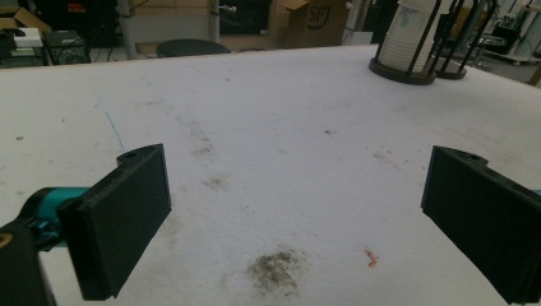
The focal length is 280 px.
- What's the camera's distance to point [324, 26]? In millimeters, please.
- approximately 2487 millimeters
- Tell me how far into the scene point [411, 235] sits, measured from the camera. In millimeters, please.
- approximately 171 millimeters
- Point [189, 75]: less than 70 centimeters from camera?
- yep
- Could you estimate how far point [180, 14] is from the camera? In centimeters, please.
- approximately 182 centimeters
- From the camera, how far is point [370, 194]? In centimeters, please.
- approximately 20 centimeters
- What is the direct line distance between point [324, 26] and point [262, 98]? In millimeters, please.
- approximately 2477 millimeters
